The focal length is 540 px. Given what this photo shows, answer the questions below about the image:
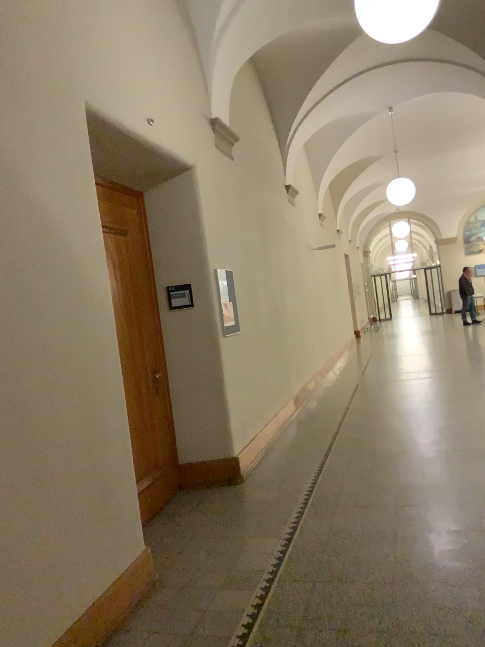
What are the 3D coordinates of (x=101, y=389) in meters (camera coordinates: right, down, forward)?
(-0.71, 0.37, 2.72)

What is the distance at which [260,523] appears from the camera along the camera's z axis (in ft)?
11.9

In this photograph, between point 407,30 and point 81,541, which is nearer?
point 81,541

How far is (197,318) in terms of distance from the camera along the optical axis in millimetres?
4516

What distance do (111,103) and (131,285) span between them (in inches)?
56.3

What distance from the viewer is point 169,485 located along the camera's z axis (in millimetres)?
4375

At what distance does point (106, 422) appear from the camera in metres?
2.73

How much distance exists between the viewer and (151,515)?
3914mm

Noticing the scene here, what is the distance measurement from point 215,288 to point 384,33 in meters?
2.28

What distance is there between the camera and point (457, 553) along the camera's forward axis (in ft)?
9.57

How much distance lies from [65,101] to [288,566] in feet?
9.02

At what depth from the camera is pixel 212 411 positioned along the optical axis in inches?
178

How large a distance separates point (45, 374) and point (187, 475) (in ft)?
8.20

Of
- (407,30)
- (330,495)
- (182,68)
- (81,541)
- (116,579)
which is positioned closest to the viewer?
(81,541)

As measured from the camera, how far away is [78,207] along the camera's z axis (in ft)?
8.87

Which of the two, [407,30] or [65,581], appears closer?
[65,581]

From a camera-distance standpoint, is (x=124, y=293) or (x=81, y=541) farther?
(x=124, y=293)

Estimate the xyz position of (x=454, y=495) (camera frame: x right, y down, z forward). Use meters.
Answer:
(1.46, 1.23, 3.67)

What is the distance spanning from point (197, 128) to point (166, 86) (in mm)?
619

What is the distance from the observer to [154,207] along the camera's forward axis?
445 centimetres

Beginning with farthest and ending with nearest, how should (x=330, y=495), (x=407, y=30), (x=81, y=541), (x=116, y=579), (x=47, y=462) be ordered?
(x=330, y=495) → (x=407, y=30) → (x=116, y=579) → (x=81, y=541) → (x=47, y=462)

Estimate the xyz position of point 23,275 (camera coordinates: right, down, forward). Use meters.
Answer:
(-0.92, -0.17, 2.25)

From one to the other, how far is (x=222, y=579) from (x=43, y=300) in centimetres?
179
